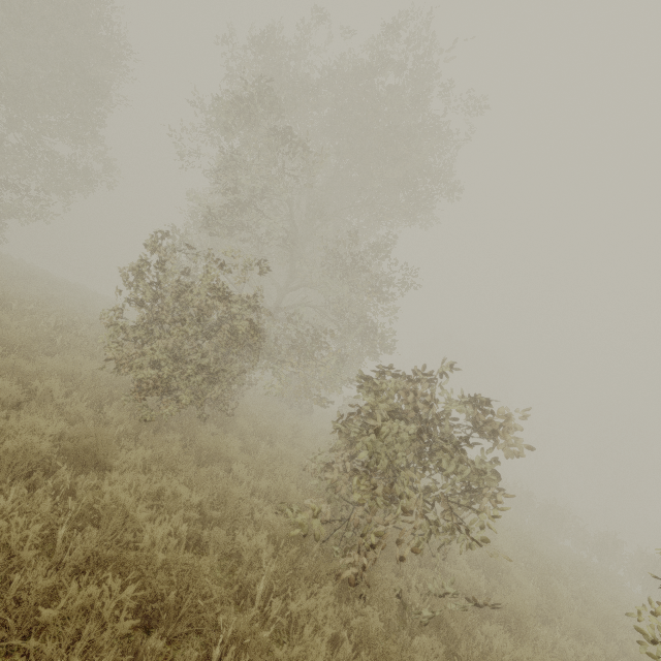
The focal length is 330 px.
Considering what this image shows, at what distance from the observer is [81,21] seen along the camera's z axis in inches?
618

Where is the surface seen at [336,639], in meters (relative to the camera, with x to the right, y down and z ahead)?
(0.07, 3.55, 3.79)

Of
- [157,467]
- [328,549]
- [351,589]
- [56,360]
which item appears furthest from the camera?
[56,360]

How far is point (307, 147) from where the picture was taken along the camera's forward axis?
426 inches

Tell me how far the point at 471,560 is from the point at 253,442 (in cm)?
598

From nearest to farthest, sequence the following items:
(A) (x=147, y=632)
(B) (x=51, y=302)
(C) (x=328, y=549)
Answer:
(A) (x=147, y=632) < (C) (x=328, y=549) < (B) (x=51, y=302)

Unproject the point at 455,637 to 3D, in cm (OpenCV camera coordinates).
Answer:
(165, 405, 436)

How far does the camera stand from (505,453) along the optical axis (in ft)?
17.8

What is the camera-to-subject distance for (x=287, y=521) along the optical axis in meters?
4.90

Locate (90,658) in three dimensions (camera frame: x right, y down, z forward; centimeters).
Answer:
(-170, 232, 234)

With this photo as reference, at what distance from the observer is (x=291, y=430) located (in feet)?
38.3

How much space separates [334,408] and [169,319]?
2328cm

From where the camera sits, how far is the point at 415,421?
20.0ft

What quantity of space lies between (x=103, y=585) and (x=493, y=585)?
7.70 metres

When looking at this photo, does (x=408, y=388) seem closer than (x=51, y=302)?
Yes

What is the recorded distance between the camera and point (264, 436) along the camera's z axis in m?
9.72

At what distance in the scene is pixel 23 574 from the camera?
2814mm

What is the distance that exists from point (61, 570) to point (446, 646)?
4.47 meters

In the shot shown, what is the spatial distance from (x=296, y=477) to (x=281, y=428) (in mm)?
3630

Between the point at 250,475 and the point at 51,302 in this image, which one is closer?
the point at 250,475

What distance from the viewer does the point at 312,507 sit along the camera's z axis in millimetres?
4664

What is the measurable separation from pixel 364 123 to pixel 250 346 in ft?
42.0

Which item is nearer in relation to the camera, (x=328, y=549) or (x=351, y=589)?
(x=351, y=589)
